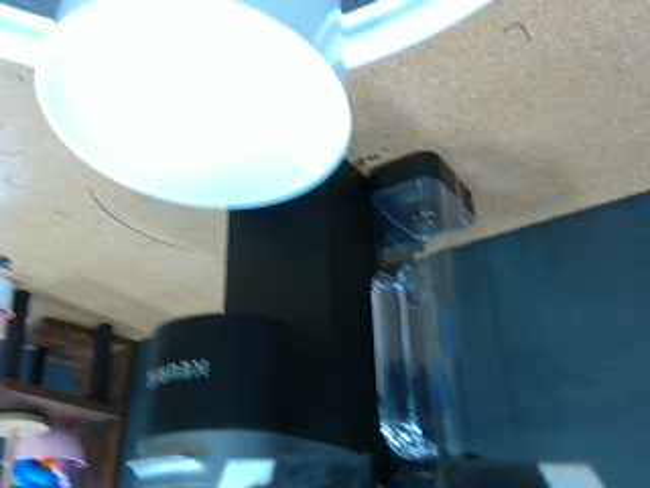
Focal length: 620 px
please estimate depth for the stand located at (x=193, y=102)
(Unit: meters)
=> Looks like 0.156 m.
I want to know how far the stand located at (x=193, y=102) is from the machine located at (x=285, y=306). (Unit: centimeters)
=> The distance is about 38.6 cm.
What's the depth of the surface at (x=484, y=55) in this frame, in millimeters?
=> Somewhere near 493 mm.
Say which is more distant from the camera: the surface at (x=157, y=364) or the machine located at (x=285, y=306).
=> I'd go with the machine located at (x=285, y=306).
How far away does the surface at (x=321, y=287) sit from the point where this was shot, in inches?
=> 20.4 in.
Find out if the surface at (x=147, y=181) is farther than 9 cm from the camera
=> yes
